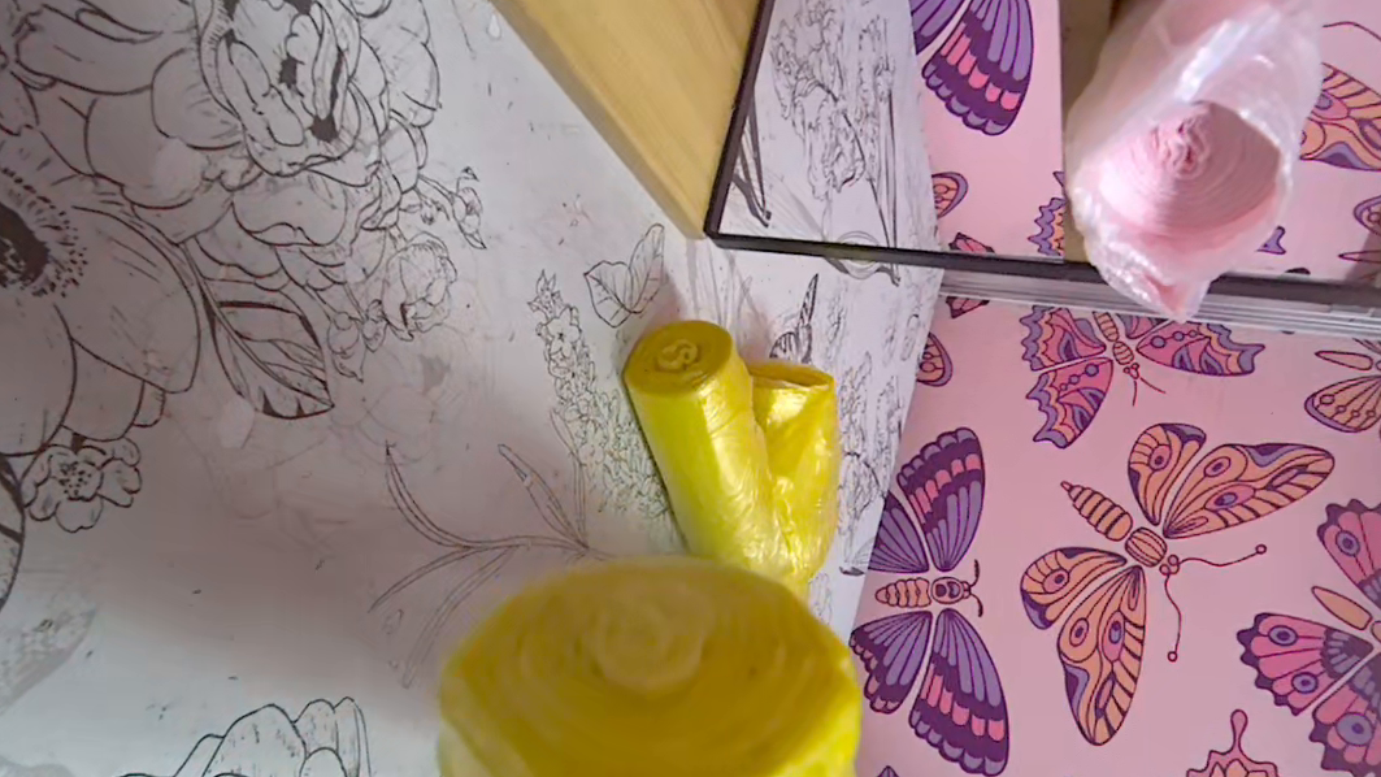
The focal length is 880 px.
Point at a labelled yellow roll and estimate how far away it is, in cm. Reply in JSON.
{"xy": [693, 396], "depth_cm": 36.8}
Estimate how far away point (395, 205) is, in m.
0.254
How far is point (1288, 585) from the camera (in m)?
0.782
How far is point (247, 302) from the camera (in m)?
0.217
